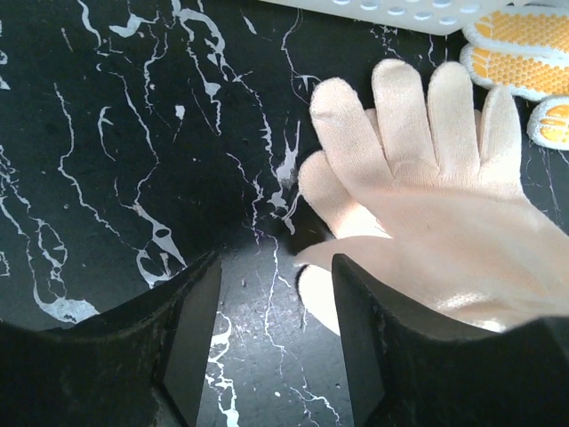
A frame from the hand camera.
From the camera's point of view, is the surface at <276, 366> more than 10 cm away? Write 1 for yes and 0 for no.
1
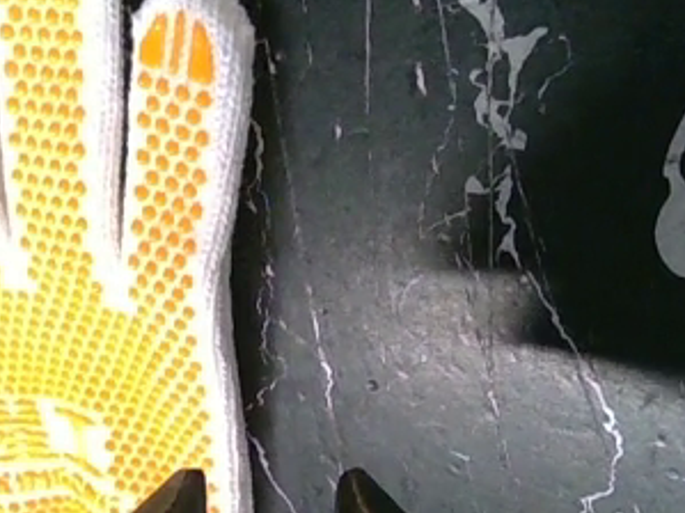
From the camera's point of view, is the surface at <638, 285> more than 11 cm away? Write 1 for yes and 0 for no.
1
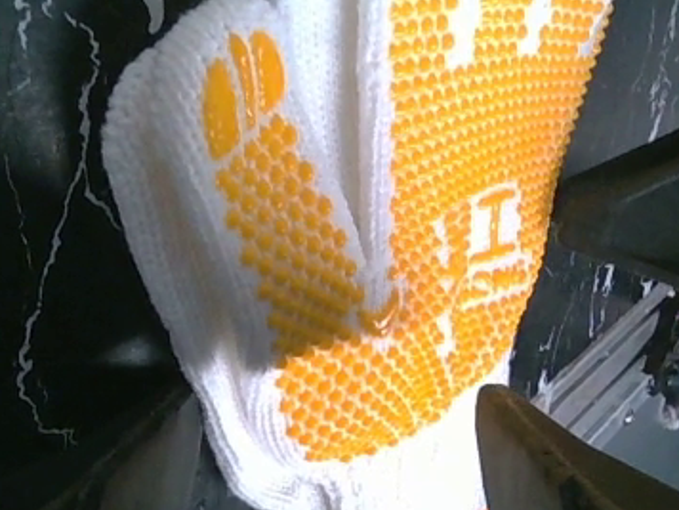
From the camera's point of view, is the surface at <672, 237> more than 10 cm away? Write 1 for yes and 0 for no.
1
